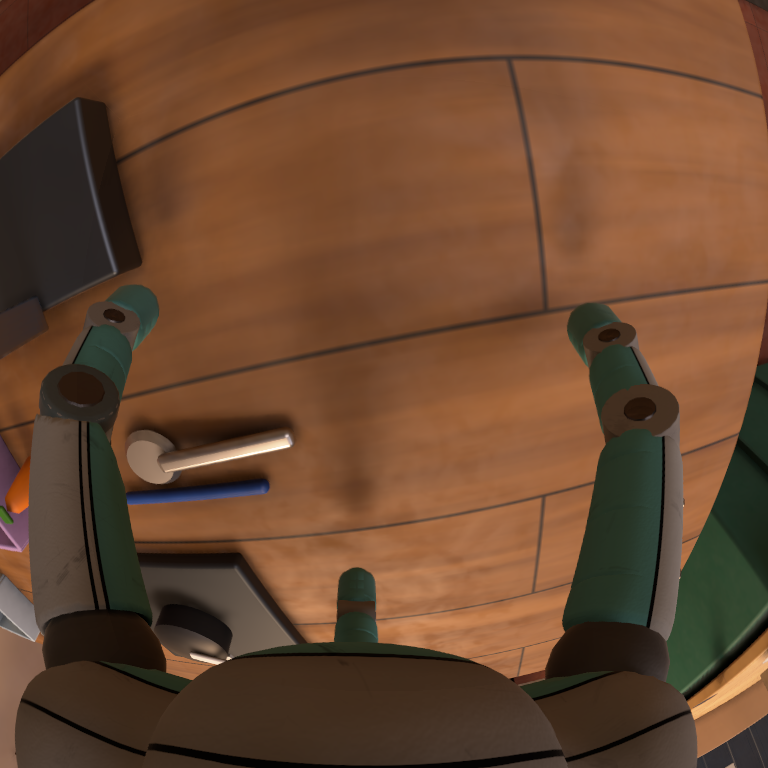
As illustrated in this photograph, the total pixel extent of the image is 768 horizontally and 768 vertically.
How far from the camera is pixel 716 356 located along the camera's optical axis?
0.602 feet

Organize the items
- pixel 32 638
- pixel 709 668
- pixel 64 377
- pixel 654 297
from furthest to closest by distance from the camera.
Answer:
pixel 709 668 > pixel 32 638 > pixel 654 297 > pixel 64 377

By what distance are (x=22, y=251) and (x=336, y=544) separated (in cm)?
25.5

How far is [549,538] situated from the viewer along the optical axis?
24.6 cm

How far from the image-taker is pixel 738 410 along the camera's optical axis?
20.3 centimetres

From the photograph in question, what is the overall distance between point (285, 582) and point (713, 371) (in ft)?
1.10

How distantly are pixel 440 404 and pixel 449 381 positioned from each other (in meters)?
0.01

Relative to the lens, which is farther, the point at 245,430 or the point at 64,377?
the point at 245,430

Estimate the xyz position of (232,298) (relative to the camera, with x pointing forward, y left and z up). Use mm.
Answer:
(169, 70, 40)

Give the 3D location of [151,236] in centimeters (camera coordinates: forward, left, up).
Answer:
(15.3, 11.0, 7.0)

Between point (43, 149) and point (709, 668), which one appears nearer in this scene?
point (43, 149)

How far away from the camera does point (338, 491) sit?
0.725 ft

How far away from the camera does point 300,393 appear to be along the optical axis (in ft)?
0.63

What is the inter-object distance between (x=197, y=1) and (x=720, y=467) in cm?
44.6

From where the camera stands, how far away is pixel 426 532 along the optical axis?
238 mm

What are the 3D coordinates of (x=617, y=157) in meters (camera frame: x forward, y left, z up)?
(0.138, -0.108, 0.105)

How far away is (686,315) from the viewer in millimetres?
172

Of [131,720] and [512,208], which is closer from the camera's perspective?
[131,720]

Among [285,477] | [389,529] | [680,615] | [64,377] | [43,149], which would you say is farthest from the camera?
[680,615]

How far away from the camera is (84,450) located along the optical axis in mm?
64

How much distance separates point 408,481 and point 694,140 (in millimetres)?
249

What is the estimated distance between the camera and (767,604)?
39.3cm

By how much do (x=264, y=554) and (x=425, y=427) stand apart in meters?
0.15
